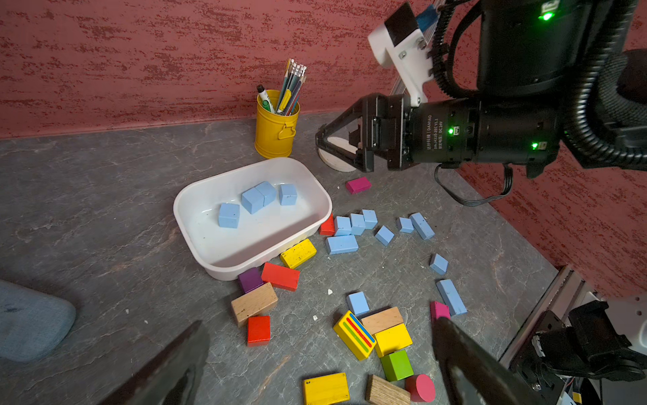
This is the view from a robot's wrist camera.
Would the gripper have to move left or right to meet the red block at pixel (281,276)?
left
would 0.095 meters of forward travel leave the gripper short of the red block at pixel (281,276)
yes
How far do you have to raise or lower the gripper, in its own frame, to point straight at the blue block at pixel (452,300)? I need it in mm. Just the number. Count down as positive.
267
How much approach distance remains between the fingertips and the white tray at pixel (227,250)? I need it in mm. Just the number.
246
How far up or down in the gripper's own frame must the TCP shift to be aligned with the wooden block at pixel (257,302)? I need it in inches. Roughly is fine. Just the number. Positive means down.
7
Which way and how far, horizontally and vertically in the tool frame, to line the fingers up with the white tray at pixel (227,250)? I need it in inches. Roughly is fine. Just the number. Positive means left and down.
[6, 6]
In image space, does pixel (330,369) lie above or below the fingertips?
below
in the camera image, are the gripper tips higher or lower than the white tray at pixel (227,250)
lower
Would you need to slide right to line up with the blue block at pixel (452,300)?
yes
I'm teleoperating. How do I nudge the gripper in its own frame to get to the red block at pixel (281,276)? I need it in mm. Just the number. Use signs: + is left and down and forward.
[64, 183, 218]
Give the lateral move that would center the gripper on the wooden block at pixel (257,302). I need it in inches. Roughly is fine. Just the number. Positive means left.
4
